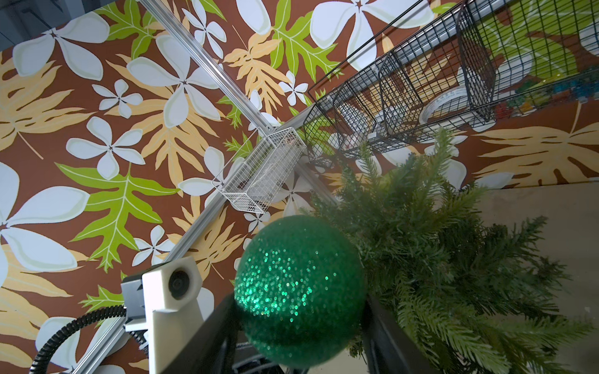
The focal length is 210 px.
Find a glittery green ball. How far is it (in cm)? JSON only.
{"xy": [300, 289], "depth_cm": 7.9}
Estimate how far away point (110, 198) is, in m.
0.518
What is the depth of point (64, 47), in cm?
49.7
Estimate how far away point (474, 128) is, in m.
0.449
